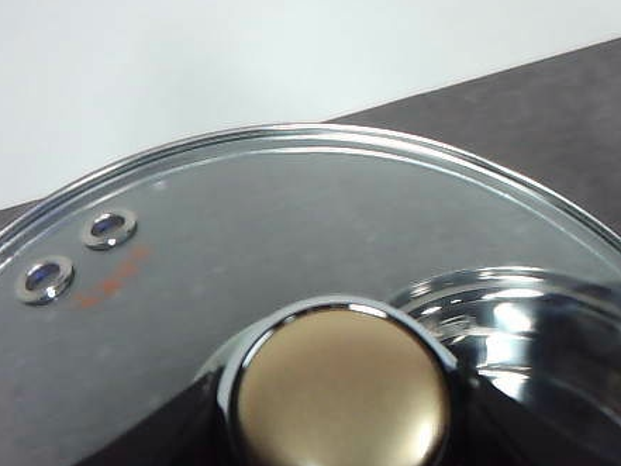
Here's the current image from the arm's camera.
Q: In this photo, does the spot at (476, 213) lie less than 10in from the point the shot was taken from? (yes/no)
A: Yes
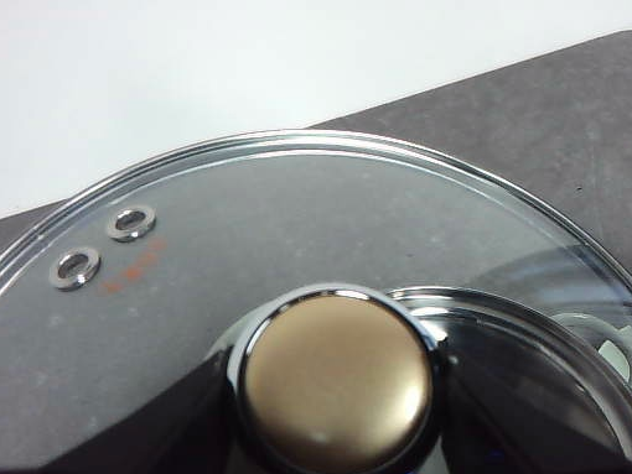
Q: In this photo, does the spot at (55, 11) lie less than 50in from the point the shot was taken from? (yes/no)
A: Yes
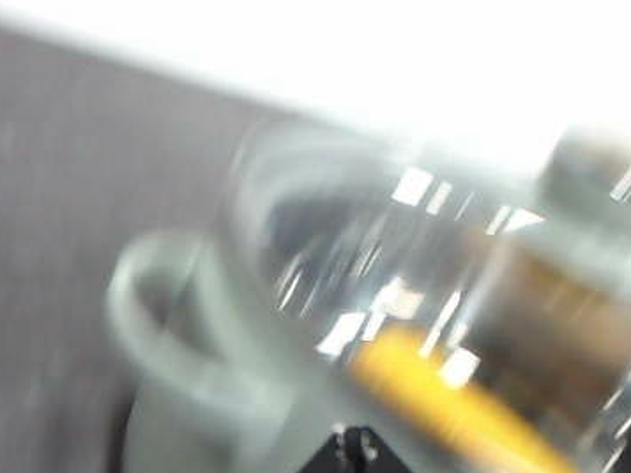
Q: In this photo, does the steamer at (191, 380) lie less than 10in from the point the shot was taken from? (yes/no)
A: Yes
